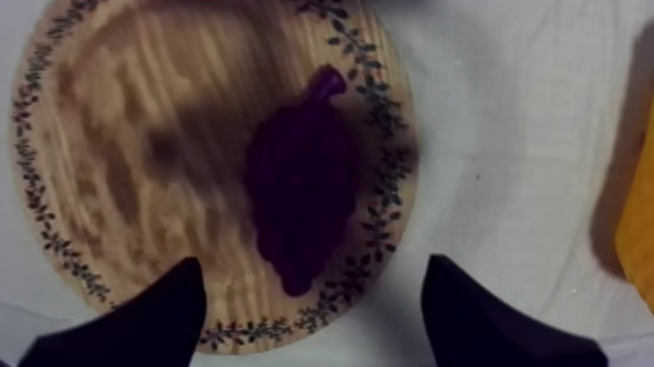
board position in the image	column 123, row 140
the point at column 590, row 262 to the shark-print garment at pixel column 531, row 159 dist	can't see any shark-print garment
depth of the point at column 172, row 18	23.0 cm
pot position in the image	not visible
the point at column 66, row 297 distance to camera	29.6 cm
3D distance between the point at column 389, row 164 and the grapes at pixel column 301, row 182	6.0 cm
